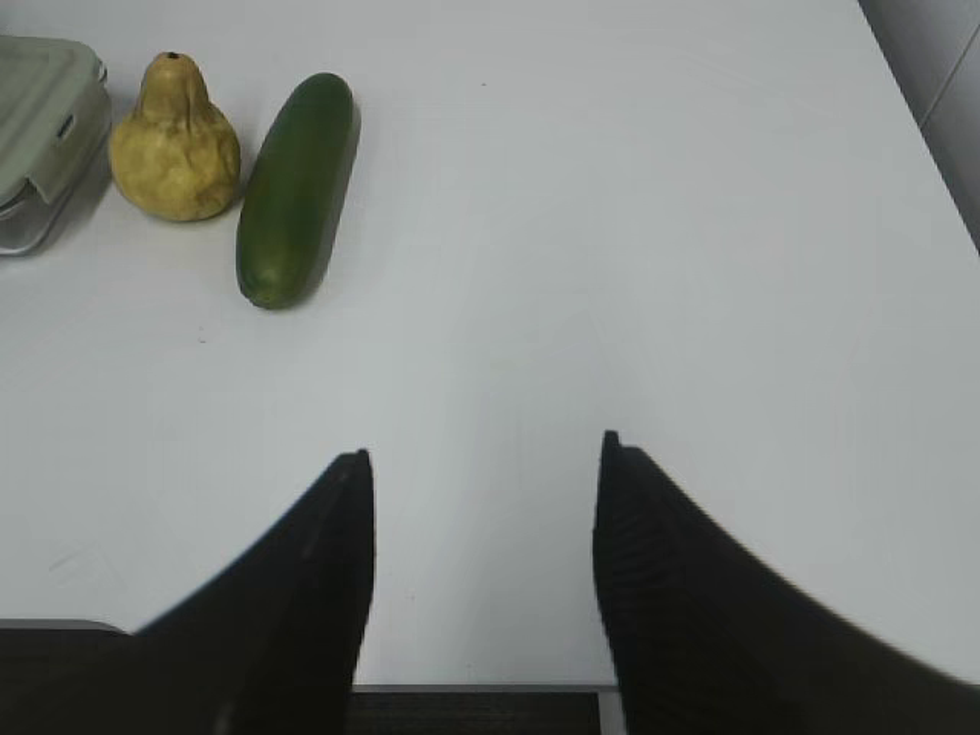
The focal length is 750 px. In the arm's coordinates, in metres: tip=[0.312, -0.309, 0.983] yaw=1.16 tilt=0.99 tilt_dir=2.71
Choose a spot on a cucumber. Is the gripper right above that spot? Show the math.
Cucumber: pixel (296, 186)
Where the gripper would land: (464, 690)
Error right in the picture ≈ -0.093 m
Error up in the picture ≈ 0.252 m
Picture right, in the arm's axes = (cos(yaw), sin(yaw)) = (cos(1.16), sin(1.16)) = (0.399, 0.917)
Picture up, in the arm's axes = (-sin(yaw), cos(yaw)) = (-0.917, 0.399)
Move = error right × picture right + error up × picture up = -0.093 × (0.399, 0.917) + 0.252 × (-0.917, 0.399) = (-0.268, 0.015) m
New position = tip + move = (0.312, -0.309) + (-0.268, 0.015) = (0.044, -0.294) m
Length of the move = √((-0.268)² + 0.015²) = 0.268 m
Lined up (within 0.02 m)? 0.268 ≥ 0.02, so no
